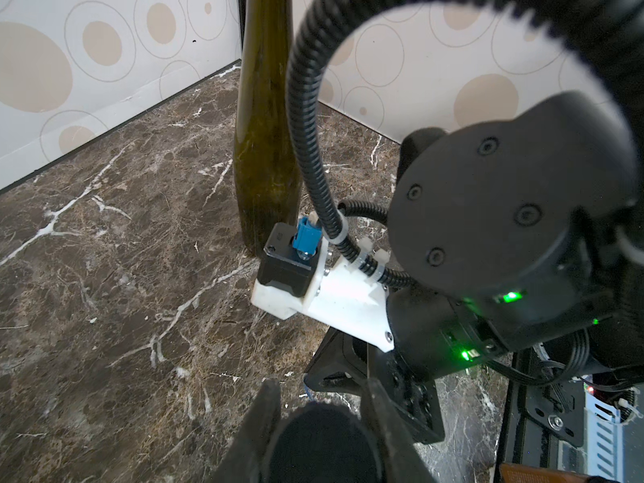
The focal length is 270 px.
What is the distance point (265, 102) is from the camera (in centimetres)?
21.5

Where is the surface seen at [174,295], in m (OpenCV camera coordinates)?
(-0.185, 0.064, 0.338)

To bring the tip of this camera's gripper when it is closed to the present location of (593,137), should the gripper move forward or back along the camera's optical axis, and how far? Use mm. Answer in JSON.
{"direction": "back", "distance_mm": 25}

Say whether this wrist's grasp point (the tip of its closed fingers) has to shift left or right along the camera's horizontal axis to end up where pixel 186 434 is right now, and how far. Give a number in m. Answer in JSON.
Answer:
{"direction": "left", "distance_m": 0.135}

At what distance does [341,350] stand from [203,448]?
0.199m

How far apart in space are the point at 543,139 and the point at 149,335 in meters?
0.374

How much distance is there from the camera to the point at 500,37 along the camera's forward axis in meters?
0.434

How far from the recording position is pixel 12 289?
0.313m

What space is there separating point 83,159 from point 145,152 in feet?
0.290

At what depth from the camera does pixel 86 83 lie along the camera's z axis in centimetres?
43.1

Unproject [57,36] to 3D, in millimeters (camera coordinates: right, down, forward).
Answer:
(-375, -273, 377)

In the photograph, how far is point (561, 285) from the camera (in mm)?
81

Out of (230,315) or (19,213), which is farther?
(19,213)

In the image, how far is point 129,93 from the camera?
0.495 m

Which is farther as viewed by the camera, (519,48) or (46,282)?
(519,48)

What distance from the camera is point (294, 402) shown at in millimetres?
300

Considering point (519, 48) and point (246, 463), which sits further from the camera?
point (519, 48)

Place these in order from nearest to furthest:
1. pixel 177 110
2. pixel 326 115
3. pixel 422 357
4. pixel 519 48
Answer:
pixel 422 357 → pixel 519 48 → pixel 177 110 → pixel 326 115

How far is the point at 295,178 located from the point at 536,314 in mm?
230

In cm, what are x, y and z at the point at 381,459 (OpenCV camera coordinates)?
(1.4, 4.9, 6.6)

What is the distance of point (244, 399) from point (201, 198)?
0.276 meters

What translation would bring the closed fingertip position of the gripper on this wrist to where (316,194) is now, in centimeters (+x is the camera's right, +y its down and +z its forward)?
(-0.1, -7.0, 2.6)

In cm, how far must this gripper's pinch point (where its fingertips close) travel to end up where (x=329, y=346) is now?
11.4

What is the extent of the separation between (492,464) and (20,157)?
739mm

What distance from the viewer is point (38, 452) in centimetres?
24.8

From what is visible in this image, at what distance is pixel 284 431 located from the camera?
0.222 ft

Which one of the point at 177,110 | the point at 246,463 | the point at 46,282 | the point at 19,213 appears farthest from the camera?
the point at 177,110
